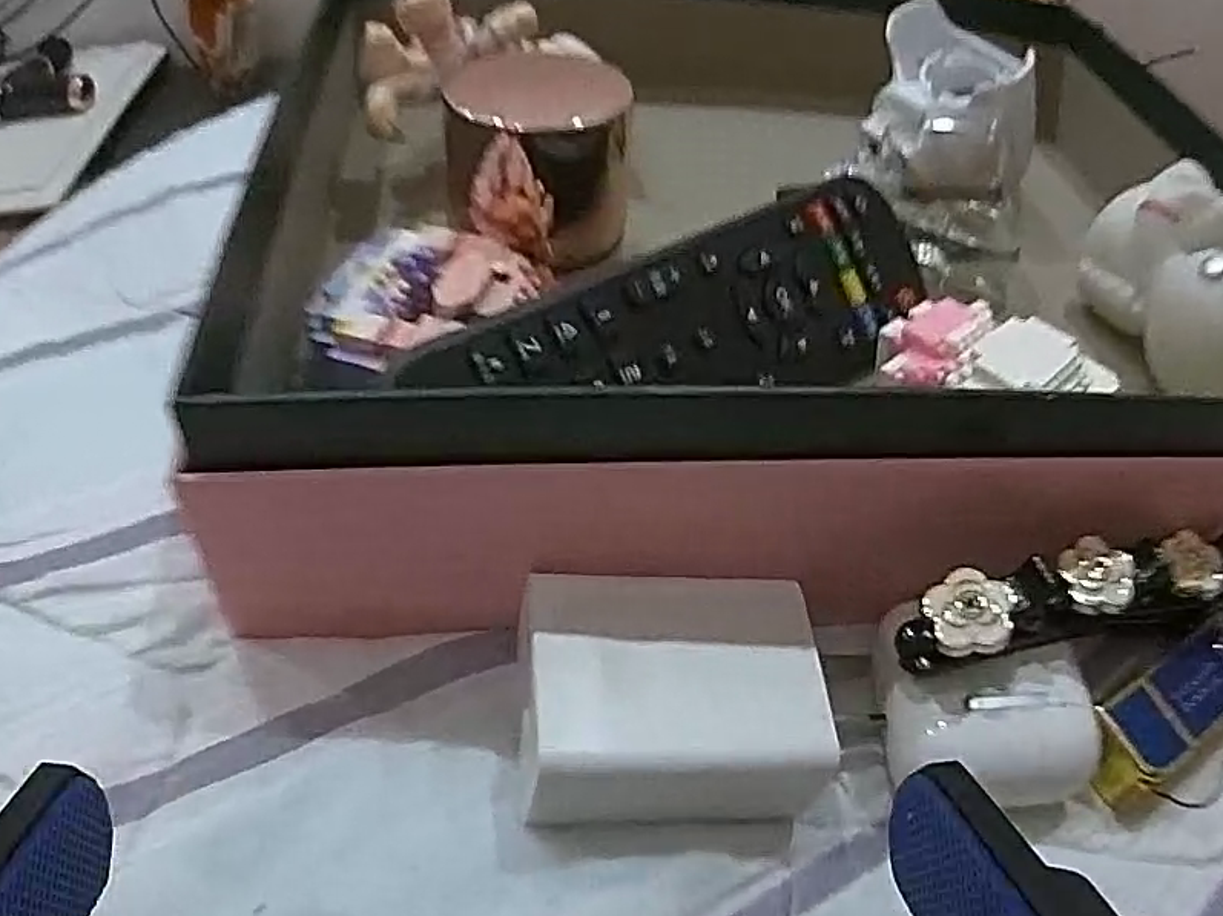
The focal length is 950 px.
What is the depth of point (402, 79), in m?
0.246
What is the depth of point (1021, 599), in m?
0.141
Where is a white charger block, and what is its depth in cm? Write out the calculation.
Position in the image: (680, 697)
Opposite edges: (681, 579), (681, 820)
Apparent size = 820 - 579 = 241 px
Actual size ≈ 4.0 cm
Distance from the camera = focal length × actual size / apparent size = 950 × 4.0 / 241 = 15.8 cm
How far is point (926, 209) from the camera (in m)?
0.235
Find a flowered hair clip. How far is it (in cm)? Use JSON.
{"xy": [1148, 586], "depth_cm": 14.6}
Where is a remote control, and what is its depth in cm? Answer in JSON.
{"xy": [791, 289], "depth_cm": 20.4}
